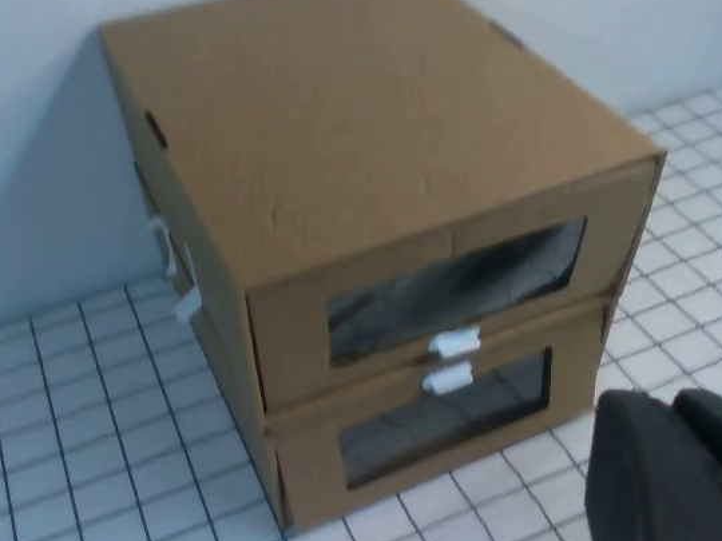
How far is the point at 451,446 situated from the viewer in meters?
0.638

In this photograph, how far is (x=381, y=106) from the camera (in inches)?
22.06

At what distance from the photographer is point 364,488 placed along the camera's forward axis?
2.024 feet

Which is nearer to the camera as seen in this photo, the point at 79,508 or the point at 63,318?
the point at 79,508

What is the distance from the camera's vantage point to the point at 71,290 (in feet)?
2.615

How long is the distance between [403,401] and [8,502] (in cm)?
33.7

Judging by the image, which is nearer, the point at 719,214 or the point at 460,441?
the point at 460,441

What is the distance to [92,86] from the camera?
0.667 metres

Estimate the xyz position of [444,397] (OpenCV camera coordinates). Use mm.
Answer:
(61, 93, 593)

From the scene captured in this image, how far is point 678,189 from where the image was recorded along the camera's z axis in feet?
2.938

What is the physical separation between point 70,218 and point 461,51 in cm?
38.3

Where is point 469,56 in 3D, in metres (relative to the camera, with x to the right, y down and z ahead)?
(0.080, -0.158, 0.605)

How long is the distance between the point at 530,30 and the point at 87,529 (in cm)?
62.6

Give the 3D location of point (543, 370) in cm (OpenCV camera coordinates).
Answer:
(14.1, 7.8, 62.8)

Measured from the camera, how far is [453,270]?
504 millimetres

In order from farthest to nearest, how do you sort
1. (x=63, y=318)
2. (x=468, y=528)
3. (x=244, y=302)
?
(x=63, y=318) → (x=468, y=528) → (x=244, y=302)

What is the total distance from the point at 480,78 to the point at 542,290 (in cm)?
15.8

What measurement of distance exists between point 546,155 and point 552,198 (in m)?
0.034

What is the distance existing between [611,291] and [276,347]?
259 millimetres

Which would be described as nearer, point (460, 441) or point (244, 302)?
point (244, 302)

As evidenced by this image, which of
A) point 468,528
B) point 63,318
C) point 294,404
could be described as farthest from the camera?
point 63,318

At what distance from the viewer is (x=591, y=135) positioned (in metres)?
0.525

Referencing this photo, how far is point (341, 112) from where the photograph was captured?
556mm
